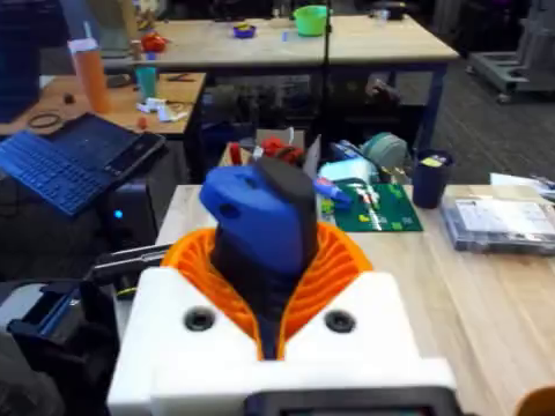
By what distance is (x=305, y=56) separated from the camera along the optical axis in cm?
211.2

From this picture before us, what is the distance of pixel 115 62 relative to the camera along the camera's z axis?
2127mm

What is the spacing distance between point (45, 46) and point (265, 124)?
1.44m

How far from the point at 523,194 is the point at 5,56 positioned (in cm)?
187.3

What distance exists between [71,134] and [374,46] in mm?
1722

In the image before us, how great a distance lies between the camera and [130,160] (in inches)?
40.52

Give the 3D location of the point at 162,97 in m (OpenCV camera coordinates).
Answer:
(-0.467, -0.448, 1.687)

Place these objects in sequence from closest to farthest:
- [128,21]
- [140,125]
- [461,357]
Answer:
[461,357] < [140,125] < [128,21]

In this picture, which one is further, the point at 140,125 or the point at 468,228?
the point at 140,125

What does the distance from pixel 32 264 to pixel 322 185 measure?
172.0 centimetres

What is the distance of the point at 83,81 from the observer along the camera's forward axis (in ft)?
4.95

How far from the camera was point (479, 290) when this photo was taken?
704mm

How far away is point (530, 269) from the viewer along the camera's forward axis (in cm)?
74.6

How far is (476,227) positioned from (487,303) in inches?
6.88

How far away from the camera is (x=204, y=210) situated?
894 mm

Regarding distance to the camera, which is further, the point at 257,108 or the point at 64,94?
the point at 257,108

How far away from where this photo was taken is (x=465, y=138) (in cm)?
309.8

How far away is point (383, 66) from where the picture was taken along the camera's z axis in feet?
7.07

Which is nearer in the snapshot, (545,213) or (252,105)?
(545,213)

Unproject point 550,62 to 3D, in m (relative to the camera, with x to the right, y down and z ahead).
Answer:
(2.330, -1.243, 3.707)

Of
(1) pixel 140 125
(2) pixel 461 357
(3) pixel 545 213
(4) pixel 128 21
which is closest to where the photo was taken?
(2) pixel 461 357

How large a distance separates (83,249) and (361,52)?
1745 millimetres

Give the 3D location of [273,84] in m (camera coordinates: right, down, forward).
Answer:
(-0.030, -0.856, 2.927)
